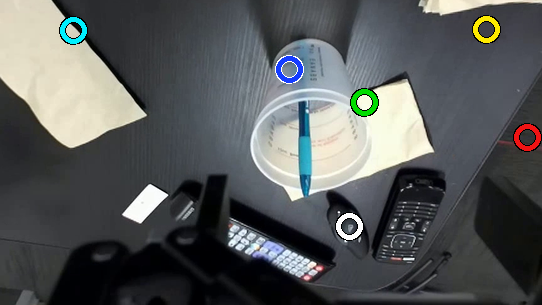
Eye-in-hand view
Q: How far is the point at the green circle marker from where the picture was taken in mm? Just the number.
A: 444
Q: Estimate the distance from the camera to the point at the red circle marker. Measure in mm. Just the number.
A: 1568
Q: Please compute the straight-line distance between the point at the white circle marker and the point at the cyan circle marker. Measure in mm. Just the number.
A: 355
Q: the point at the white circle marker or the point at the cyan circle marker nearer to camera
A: point at the cyan circle marker
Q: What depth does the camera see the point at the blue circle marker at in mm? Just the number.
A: 363
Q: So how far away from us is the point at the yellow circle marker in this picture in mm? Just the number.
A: 396
